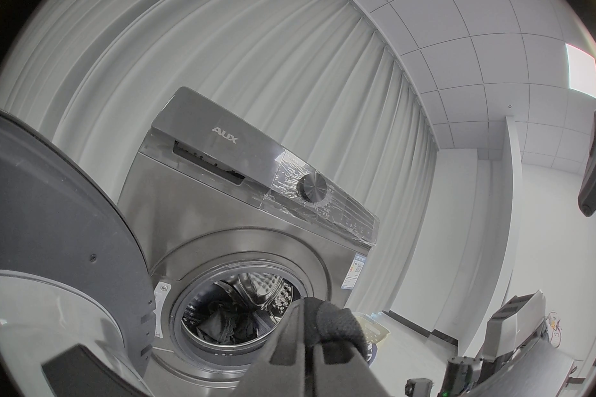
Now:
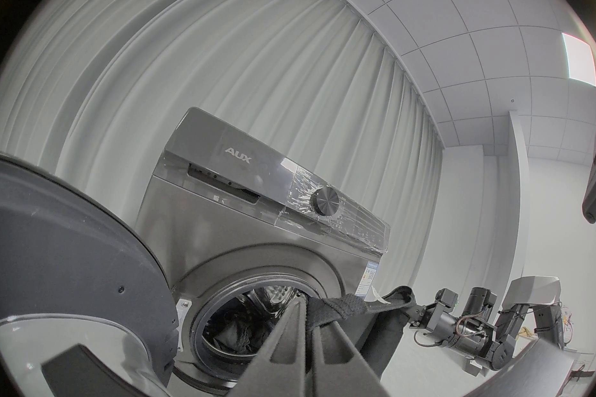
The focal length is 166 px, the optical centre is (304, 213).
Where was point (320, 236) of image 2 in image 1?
[306, 223]
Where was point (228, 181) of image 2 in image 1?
[215, 162]
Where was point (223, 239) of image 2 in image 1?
[205, 220]
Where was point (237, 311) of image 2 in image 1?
[222, 301]
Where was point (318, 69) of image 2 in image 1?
[316, 62]
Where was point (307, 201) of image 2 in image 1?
[293, 185]
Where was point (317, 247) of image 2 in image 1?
[303, 235]
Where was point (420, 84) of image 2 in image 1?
[418, 84]
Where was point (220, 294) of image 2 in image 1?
[201, 278]
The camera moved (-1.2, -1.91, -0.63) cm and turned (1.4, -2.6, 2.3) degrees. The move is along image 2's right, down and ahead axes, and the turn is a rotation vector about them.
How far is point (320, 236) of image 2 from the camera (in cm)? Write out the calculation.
In image 1: (306, 223)
Lens distortion: small
With the camera's turn undone = (306, 223) rotated by (-1.4, 2.6, -2.3) degrees = (314, 227)
Shift in y = 227 − 236 = -9 px, too small to triangulate
Depth ≈ 34.7 cm
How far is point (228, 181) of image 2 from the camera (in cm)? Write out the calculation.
In image 1: (215, 162)
Lens distortion: too large to triangulate
Depth ≈ 23.9 cm
